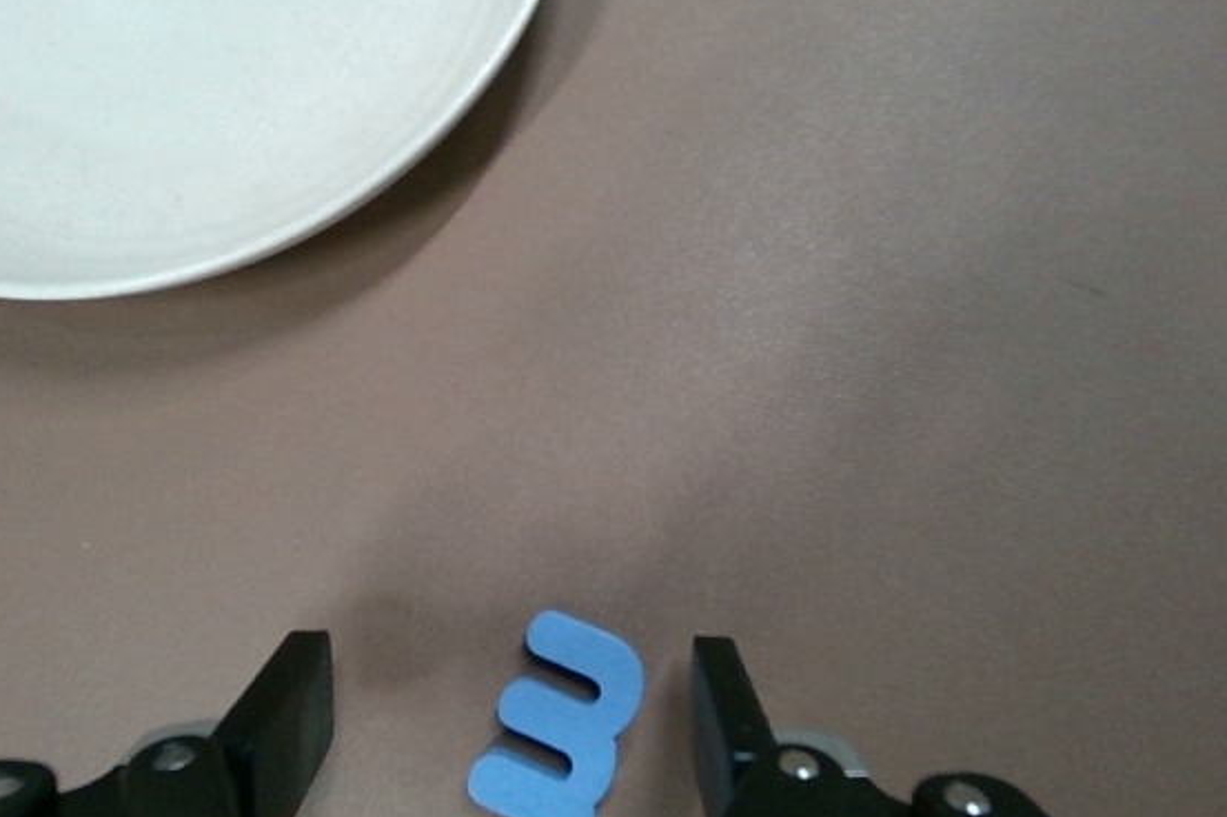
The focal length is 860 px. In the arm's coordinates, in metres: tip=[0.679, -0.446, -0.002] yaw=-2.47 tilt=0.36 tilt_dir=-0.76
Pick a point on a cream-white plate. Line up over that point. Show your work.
Cream-white plate: pixel (145, 52)
Where the gripper would land: (509, 696)
Gap right in the image ~ -0.086 m
Gap up in the image ~ 0.144 m
Image right, in the arm's axes = (cos(yaw), sin(yaw)) = (cos(-2.47), sin(-2.47)) = (-0.783, -0.622)
Image up, in the arm's axes = (-sin(yaw), cos(yaw)) = (0.622, -0.783)
Move = gap right * image right + gap up * image up = -0.086 * (-0.783, -0.622) + 0.144 * (0.622, -0.783) = (0.157, -0.059) m
New position = tip + move = (0.679, -0.446) + (0.157, -0.059) = (0.836, -0.505) m
Length of the move = sqrt(0.157**2 + (-0.059)**2) = 0.168 m
Lined up before the move (within 0.02 m)? 0.168 >= 0.02, so no
